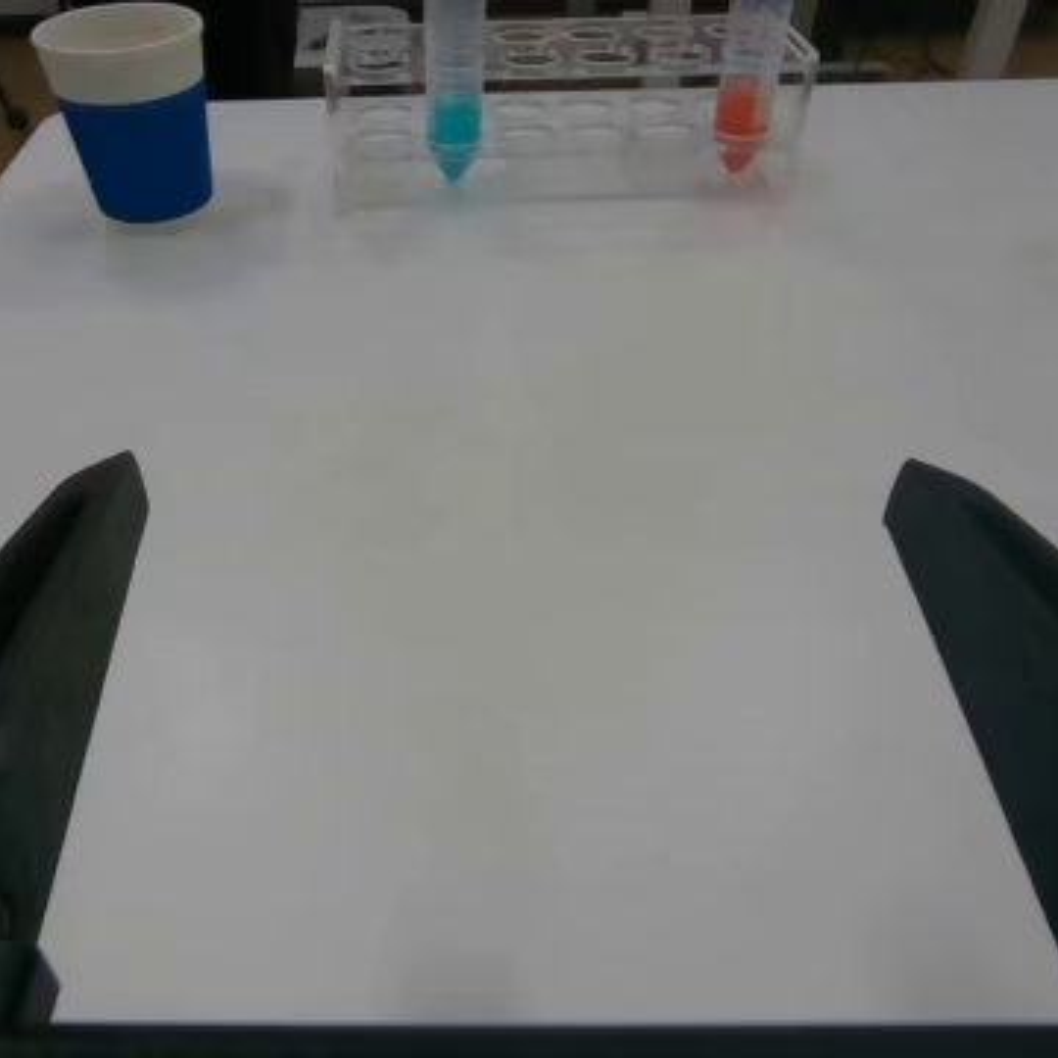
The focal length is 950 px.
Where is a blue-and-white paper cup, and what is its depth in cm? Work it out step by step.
Location: (154, 145)
Edge pixels: (64, 117), (202, 108)
Apparent size = √((202 − 64)² + (117 − 108)²) = 138 px
Real size ≈ 6.3 cm
Depth = focal length × real size / apparent size = 950 × 6.3 / 138 = 43.4 cm
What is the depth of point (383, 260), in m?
0.46
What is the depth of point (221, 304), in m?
0.43
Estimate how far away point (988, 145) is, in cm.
54.7
